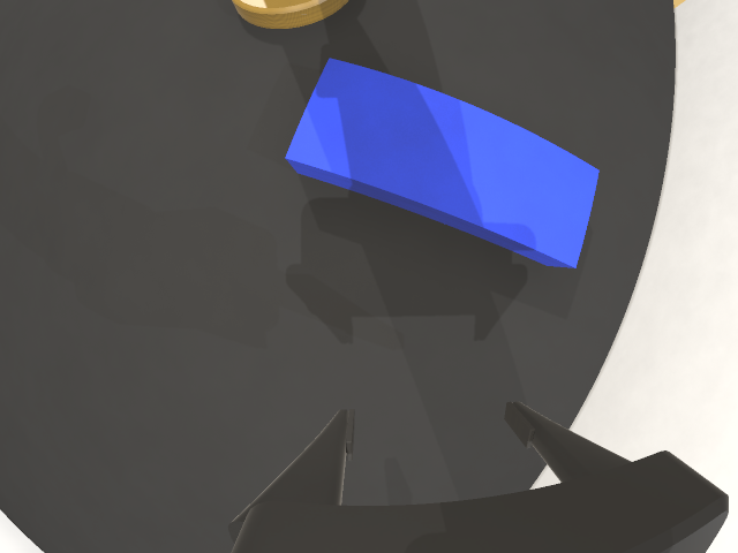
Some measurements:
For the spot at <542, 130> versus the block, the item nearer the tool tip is the block.
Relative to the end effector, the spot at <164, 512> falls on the left.
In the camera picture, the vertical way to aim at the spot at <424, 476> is down.
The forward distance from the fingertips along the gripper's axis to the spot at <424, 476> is 53 mm.
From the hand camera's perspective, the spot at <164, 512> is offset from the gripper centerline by 141 mm down.
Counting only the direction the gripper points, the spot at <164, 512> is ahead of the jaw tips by 49 mm.
